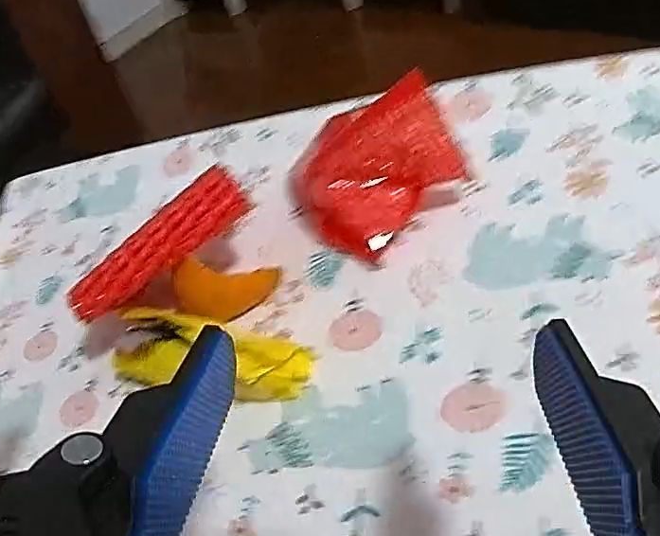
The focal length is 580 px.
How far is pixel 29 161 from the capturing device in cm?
116.4

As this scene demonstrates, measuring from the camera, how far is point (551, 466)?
177 mm

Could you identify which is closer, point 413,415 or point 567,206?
point 413,415

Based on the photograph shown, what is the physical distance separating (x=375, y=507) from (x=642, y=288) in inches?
5.17

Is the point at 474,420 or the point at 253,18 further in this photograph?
the point at 253,18

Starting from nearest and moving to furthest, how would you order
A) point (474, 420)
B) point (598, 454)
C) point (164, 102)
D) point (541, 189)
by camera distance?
point (598, 454)
point (474, 420)
point (541, 189)
point (164, 102)

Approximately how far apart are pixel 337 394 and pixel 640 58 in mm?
250

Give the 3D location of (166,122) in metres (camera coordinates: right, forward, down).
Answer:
(-0.450, 1.506, -0.382)

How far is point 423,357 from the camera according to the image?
0.731 feet

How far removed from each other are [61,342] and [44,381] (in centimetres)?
2.5

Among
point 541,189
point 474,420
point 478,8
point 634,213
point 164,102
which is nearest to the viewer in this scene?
point 474,420

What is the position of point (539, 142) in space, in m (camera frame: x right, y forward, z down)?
(0.107, 0.280, -0.063)

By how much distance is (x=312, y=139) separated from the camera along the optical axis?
0.307 meters

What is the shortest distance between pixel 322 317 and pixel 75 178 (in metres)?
0.238

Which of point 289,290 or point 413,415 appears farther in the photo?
point 289,290

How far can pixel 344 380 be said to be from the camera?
228 mm

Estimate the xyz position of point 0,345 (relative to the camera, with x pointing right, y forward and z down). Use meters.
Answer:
(-0.194, 0.304, 0.051)

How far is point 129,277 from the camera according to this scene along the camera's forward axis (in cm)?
23.9

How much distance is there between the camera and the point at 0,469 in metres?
0.244

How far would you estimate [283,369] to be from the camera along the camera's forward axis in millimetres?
221

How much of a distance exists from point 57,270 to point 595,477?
0.329 metres

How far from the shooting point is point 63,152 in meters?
1.235
